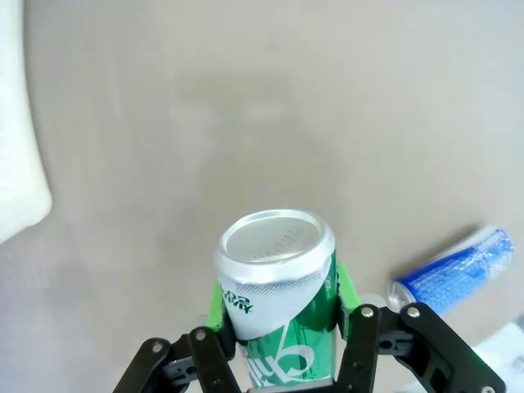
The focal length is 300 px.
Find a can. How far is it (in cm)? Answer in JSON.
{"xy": [275, 257], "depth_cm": 10.6}
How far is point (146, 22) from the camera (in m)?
0.166
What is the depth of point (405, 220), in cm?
25.1
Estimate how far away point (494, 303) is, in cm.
32.8
